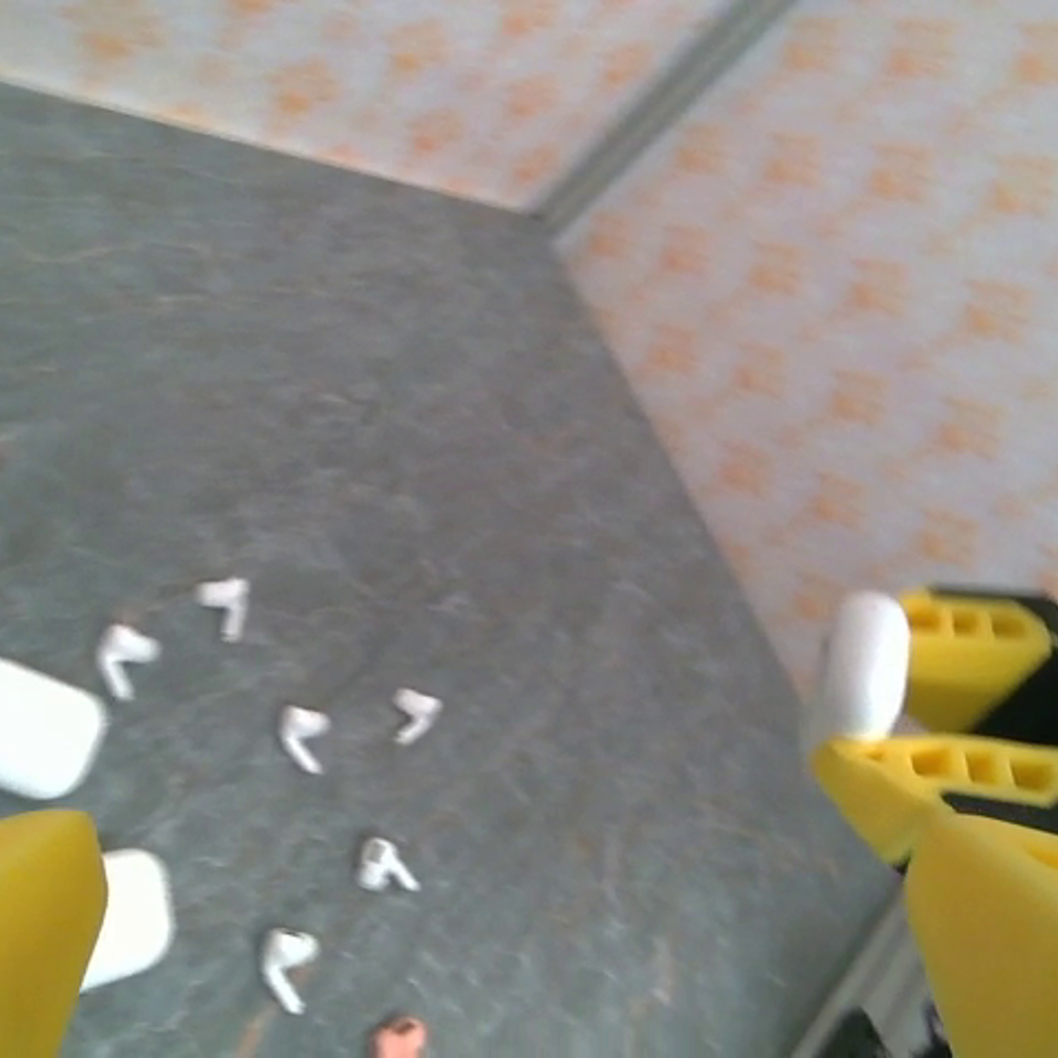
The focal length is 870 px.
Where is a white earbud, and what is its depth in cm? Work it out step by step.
Position in the image: (122, 649)
Edge pixels: (106, 684), (139, 632)
Size in the image = sqrt((139 - 106)^2 + (684 - 632)^2) = 62 px
True size ≈ 2.5 cm
Depth = focal length * true size / size in the image = 870 * 2.5 / 62 = 35.1 cm
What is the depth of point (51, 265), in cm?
45.9
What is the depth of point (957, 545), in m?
0.72
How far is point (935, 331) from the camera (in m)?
0.71
